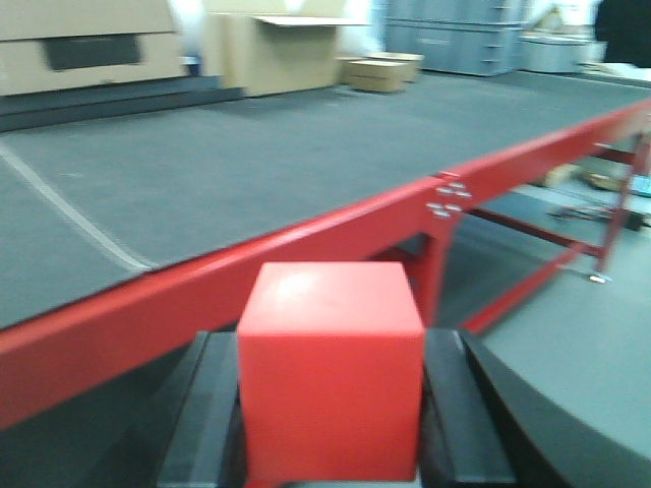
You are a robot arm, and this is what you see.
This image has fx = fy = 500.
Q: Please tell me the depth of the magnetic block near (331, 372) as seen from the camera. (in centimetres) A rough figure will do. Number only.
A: 9
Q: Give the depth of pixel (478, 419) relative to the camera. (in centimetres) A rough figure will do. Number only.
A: 9
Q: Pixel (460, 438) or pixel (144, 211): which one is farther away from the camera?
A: pixel (144, 211)
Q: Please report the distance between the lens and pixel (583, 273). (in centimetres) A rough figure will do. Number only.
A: 226
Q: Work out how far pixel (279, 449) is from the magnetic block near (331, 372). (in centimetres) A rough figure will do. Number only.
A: 2
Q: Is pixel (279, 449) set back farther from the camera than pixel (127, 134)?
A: no
